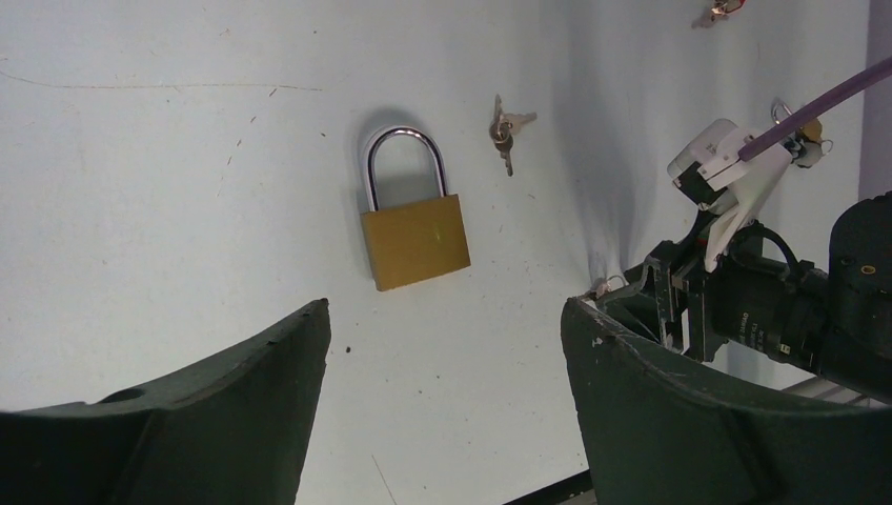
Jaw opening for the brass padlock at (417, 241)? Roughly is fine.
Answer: ~0.06 m
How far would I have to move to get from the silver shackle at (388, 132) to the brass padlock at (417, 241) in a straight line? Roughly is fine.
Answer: ~0.07 m
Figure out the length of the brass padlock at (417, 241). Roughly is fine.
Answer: ~0.10 m
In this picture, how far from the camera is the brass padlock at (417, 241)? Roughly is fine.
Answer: ~0.29 m
